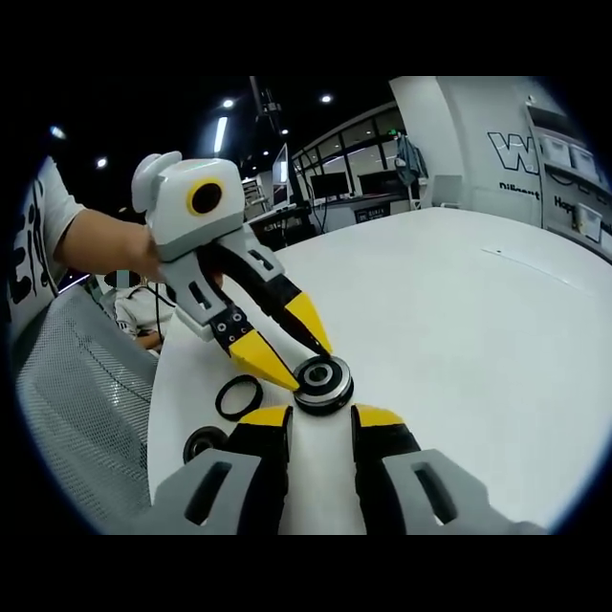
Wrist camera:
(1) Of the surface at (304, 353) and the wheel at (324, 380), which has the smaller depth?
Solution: the wheel at (324, 380)
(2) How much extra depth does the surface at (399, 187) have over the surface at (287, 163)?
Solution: 134.1 cm
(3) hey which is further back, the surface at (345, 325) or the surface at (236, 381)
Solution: the surface at (345, 325)
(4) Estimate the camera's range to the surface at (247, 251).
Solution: 14.9 cm
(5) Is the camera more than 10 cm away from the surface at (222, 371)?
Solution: yes
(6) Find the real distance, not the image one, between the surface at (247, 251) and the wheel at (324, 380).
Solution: 11.2 cm
